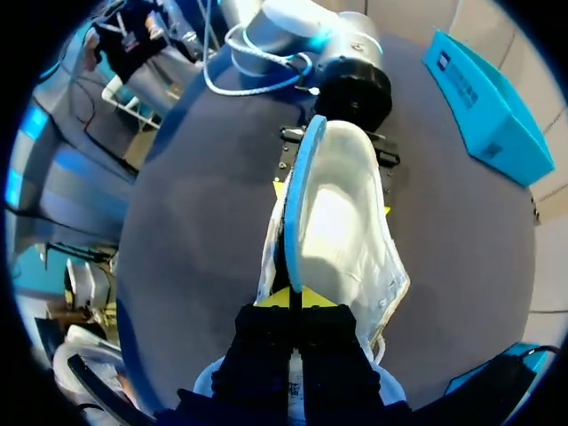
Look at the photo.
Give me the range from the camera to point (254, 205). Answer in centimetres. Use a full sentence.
Point (254, 205) lies at roughly 23.2 centimetres from the camera.
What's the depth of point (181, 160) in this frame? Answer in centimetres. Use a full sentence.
The distance from the camera to point (181, 160) comes out to 26.4 centimetres.
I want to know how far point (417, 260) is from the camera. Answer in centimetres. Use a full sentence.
The z-distance from the camera to point (417, 260) is 19.8 centimetres.
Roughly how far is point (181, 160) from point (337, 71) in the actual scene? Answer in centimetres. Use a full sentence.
The distance from point (181, 160) to point (337, 71) is 27.4 centimetres.
